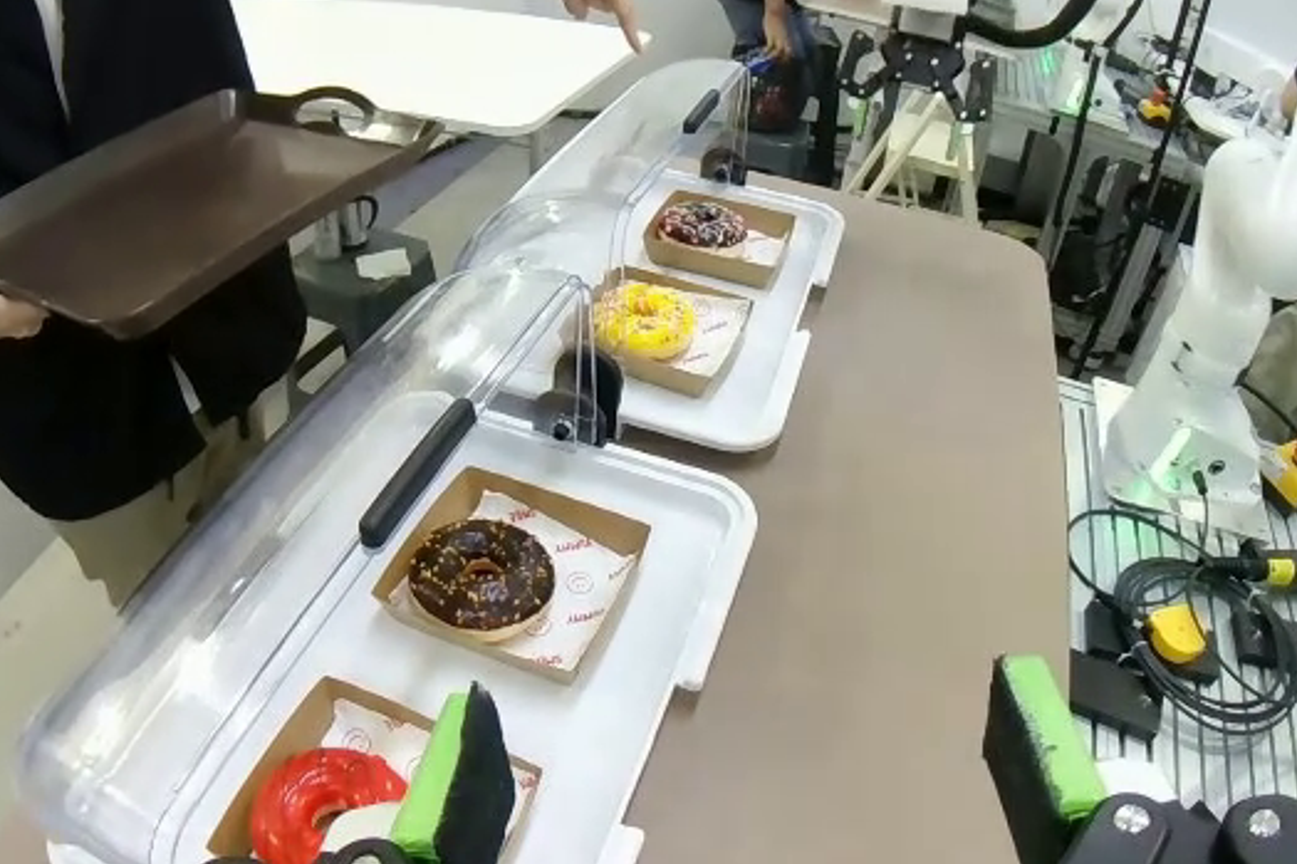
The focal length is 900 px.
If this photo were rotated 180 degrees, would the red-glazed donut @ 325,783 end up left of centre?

No.

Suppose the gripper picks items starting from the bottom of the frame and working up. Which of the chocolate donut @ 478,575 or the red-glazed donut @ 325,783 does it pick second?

The chocolate donut.

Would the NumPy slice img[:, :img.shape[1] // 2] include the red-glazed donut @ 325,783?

Yes.

